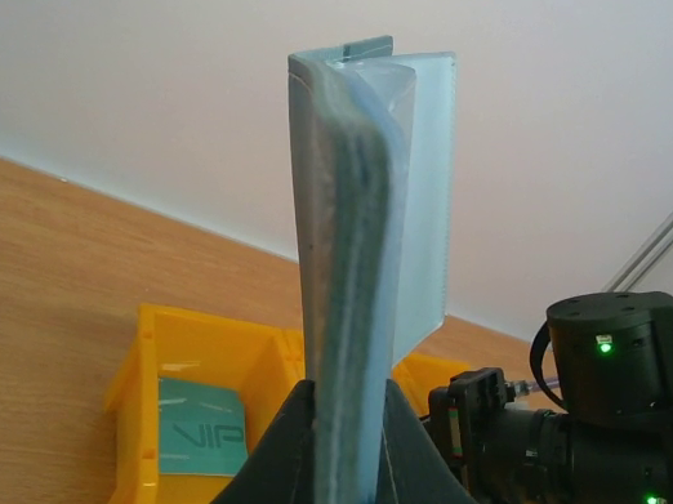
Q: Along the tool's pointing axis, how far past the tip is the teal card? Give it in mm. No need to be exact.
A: 206
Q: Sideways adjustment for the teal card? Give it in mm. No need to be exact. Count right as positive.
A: -110
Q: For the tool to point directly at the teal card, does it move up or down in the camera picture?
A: down
